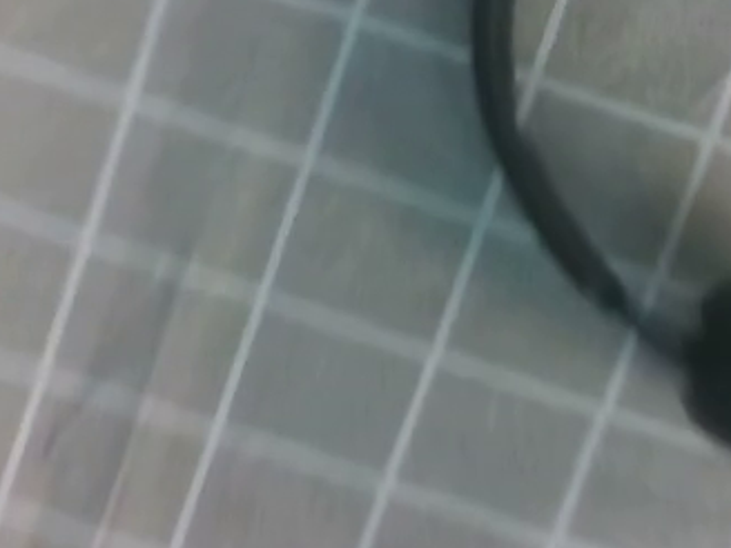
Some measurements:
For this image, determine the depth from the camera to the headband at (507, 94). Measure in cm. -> Around 36.8 cm.
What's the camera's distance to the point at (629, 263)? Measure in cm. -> 37.1 cm or so.
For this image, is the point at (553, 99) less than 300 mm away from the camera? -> No
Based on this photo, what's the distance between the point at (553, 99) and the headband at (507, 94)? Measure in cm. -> Straight line: 1.3 cm.
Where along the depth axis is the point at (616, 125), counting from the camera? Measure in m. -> Maybe 0.368 m.
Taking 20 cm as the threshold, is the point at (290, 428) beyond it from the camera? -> Yes
